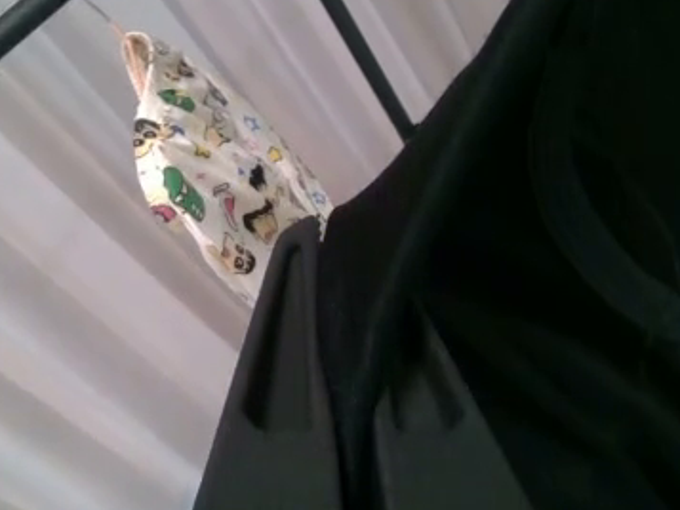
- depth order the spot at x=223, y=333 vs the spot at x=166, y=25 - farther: the spot at x=223, y=333
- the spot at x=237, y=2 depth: 1.30 m
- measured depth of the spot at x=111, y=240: 1.22 m
